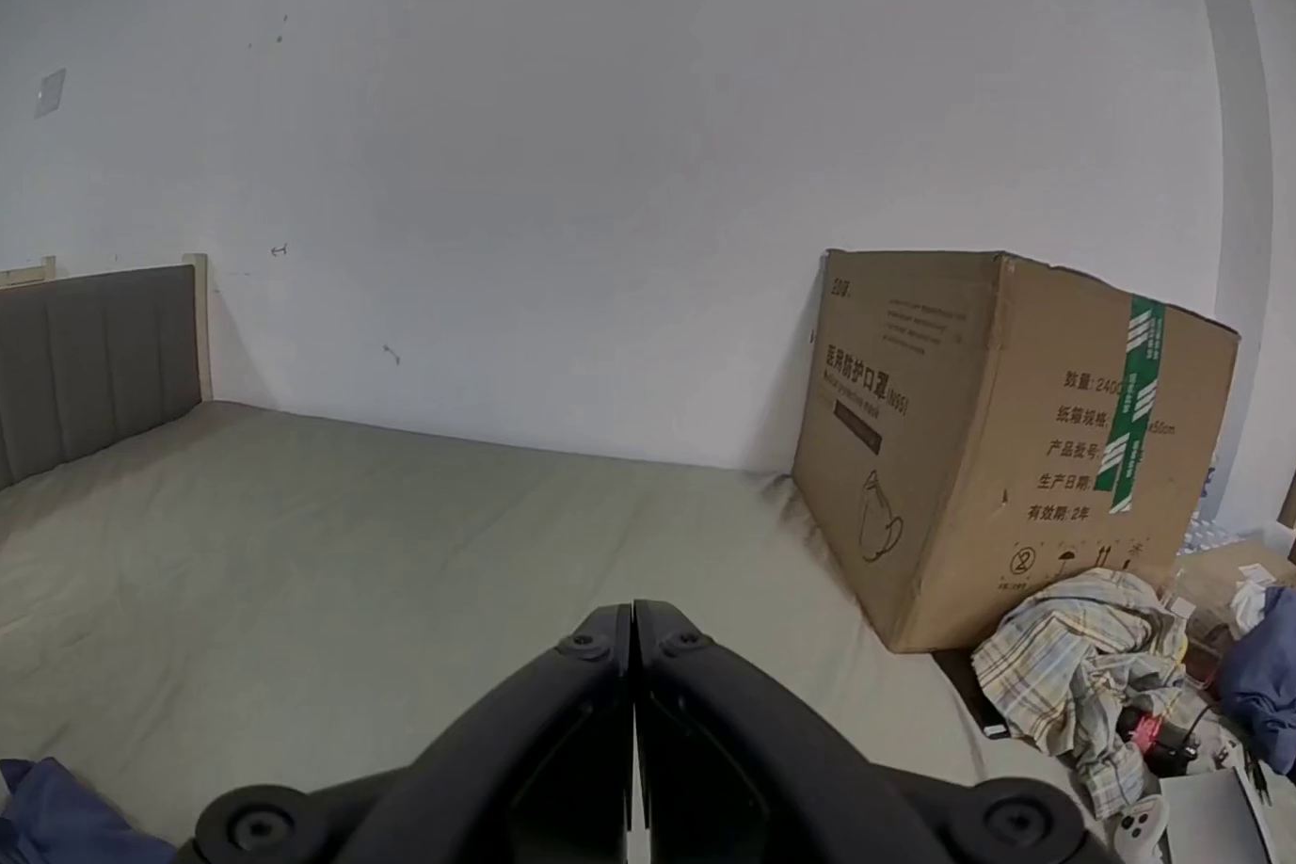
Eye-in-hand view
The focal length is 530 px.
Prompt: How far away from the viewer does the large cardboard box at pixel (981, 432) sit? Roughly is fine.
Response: Roughly 50 centimetres.

